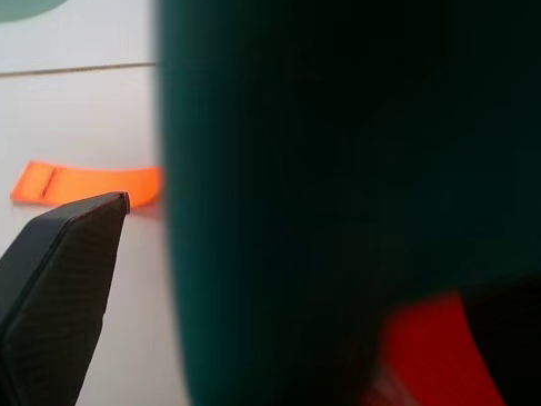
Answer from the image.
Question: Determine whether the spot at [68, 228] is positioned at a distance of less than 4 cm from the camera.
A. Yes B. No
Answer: B

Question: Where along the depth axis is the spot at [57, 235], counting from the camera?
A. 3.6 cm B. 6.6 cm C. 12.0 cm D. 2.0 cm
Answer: B

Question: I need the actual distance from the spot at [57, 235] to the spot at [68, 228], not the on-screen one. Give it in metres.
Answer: 0.002 m

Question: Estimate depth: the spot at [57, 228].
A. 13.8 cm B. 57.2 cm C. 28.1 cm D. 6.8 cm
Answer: D

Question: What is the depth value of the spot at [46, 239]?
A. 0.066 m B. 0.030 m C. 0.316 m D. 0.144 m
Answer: A

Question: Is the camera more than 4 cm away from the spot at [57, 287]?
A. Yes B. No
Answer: A

